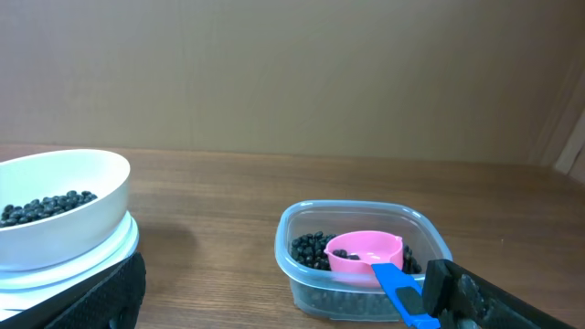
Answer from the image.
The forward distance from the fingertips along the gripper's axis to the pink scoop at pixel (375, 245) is 18.4 cm.
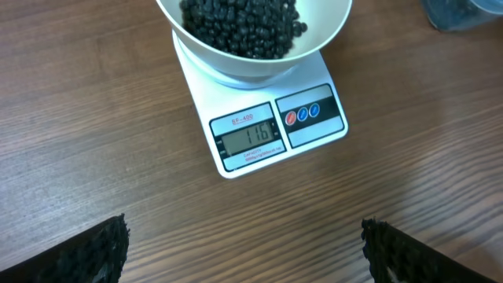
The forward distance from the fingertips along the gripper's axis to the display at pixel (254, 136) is 16.7 cm.
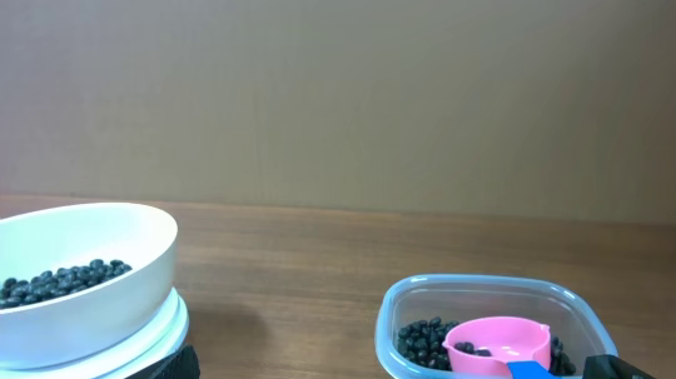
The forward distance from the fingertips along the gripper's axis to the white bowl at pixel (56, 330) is 13.0 cm.
